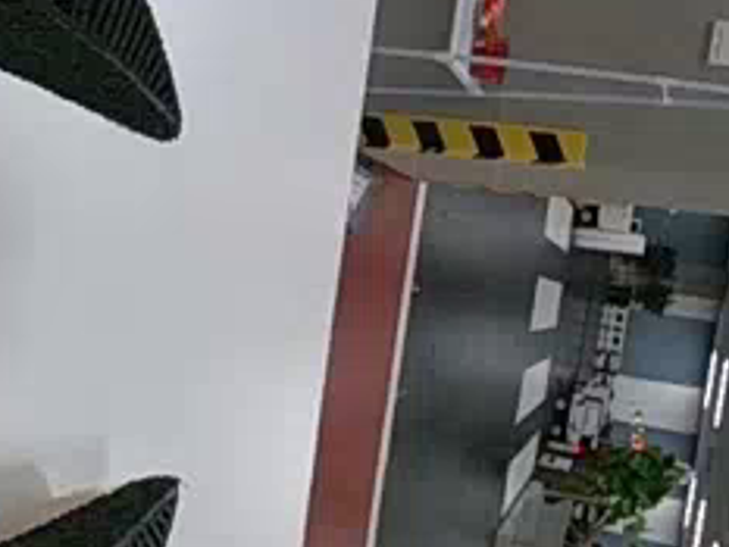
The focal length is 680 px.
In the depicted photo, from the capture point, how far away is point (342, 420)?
2.780 meters

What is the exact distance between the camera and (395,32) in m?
2.185

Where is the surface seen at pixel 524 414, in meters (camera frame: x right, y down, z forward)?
(1.646, 1.449, 6.773)

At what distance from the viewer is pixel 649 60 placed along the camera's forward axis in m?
1.890

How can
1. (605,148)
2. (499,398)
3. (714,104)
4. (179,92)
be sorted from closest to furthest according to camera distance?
(179,92), (714,104), (605,148), (499,398)

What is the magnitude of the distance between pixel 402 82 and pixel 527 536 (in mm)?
6616

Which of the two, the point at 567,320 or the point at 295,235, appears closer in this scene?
the point at 295,235

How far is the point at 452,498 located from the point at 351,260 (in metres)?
2.544

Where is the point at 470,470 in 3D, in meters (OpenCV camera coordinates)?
(0.794, 1.464, 4.911)

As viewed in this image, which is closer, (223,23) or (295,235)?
(223,23)

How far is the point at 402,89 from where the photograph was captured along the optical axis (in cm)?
214.6

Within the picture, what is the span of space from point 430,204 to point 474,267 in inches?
39.70

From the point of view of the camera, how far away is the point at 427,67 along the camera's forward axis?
2.108 meters

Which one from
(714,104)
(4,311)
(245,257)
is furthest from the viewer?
(714,104)

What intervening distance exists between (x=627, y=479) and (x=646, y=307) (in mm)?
4739

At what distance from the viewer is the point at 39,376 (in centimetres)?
30.0

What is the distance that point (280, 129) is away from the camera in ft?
1.442

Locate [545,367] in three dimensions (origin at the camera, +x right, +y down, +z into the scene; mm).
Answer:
(2178, 1123, 7879)

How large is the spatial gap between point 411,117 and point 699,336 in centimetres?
1153.4

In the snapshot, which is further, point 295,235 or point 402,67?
point 402,67

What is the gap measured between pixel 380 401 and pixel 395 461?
19.23 inches

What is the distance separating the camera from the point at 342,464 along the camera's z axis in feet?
9.269

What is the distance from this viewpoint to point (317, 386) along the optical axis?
1.737 feet
